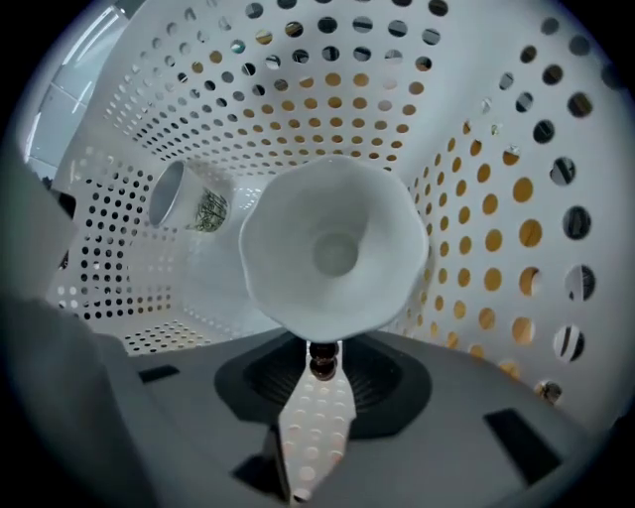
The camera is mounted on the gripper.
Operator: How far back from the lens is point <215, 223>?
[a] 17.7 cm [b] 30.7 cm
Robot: a
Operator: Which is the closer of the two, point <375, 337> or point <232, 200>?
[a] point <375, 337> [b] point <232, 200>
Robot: a
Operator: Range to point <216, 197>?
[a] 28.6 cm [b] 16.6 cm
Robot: b
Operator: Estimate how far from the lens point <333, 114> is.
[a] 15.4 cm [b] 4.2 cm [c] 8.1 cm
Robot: c
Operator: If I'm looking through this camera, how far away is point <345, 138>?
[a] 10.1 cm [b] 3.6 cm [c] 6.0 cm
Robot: a
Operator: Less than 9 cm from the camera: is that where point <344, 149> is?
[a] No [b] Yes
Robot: a
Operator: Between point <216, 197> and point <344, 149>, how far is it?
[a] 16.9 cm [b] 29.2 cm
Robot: a
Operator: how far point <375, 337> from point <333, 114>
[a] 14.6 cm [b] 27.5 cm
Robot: a
